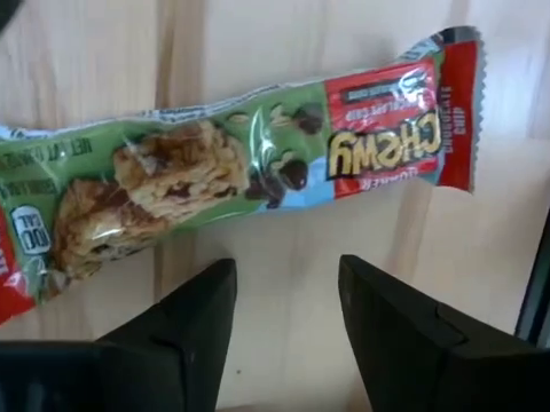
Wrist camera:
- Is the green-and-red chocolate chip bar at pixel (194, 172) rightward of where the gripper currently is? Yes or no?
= No
